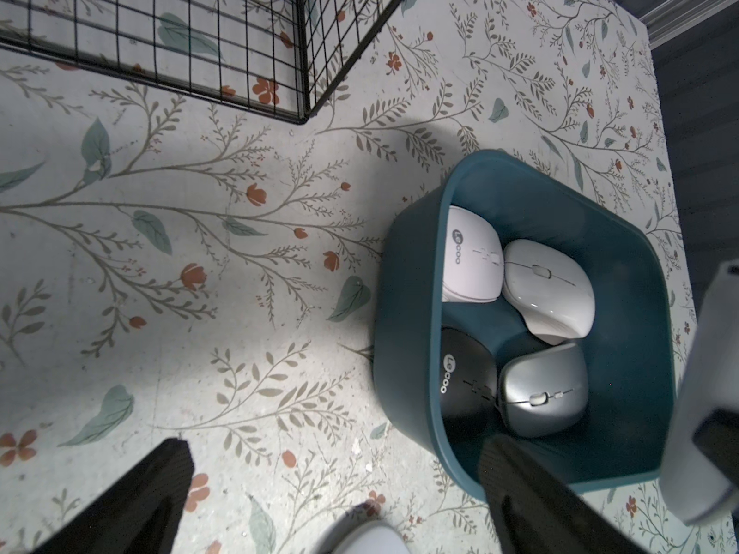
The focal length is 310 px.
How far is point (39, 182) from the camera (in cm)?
13.0
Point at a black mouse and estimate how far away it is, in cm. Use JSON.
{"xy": [469, 374], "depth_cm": 18.5}
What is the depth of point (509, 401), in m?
0.216
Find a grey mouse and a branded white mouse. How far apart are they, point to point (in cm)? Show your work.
Grey mouse: at (543, 379), depth ≈ 22.2 cm
Branded white mouse: at (546, 287), depth ≈ 23.4 cm
Gap in the image plane ≈ 6.3 cm
Depth gap = 23.4 − 22.2 = 1.2 cm
Straight-line distance = √(gap in the image plane² + depth gap²) = √(6.3² + 1.2²) = 6.4 cm
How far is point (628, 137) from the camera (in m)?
0.394
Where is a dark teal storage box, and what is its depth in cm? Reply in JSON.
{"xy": [605, 453], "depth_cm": 21.4}
